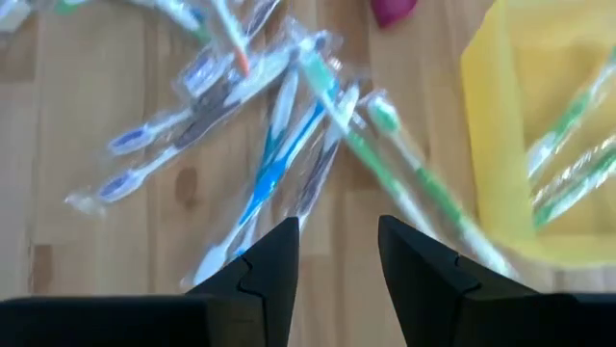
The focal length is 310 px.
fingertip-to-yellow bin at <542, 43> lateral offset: 186 millimeters to the right.
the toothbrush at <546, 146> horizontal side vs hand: Right.
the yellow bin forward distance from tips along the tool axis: 192 millimeters.
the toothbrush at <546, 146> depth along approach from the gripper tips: 146 millimeters.
